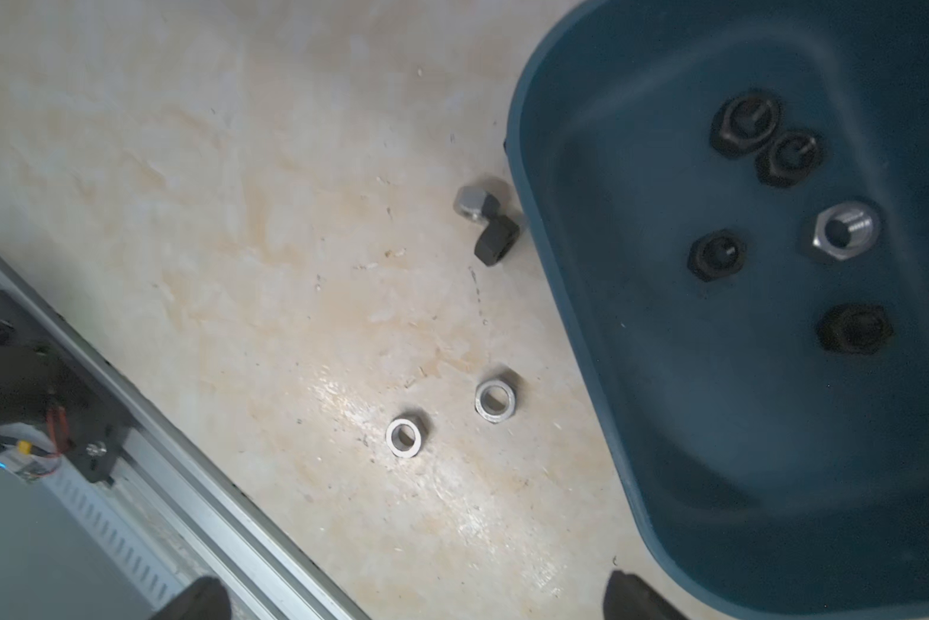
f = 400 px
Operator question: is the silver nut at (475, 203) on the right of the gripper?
Yes
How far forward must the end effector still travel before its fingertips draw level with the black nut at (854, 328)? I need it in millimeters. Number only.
109
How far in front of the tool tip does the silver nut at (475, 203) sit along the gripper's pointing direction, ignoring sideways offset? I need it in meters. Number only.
0.173
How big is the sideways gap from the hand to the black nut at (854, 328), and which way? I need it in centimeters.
right by 20.0
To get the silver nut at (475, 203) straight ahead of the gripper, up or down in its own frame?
up
